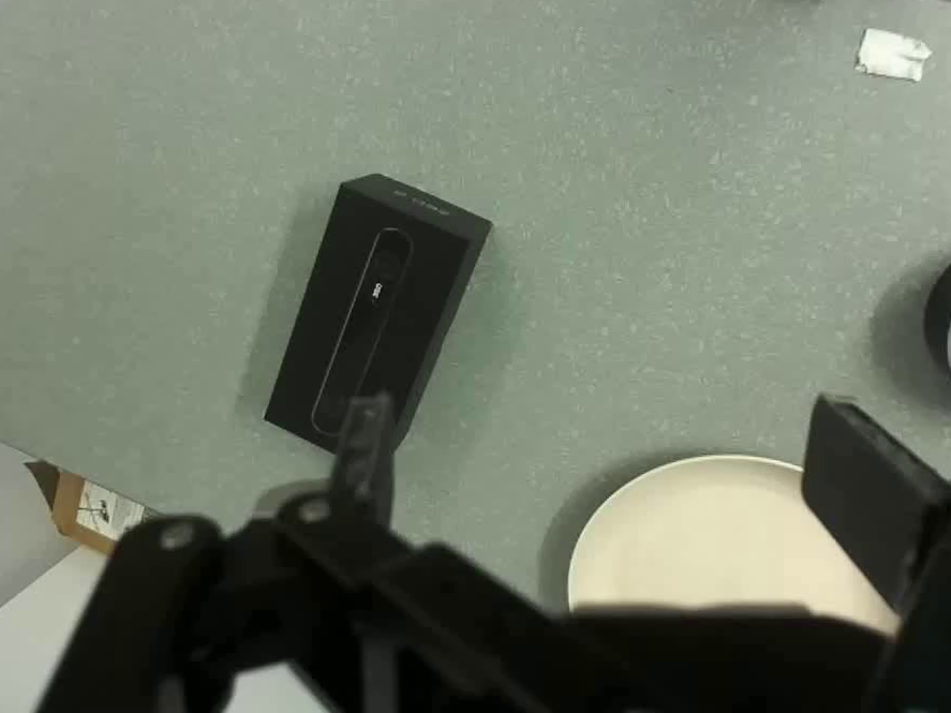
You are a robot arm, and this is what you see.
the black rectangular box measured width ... 110 mm
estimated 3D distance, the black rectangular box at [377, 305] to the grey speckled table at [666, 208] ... 221 mm
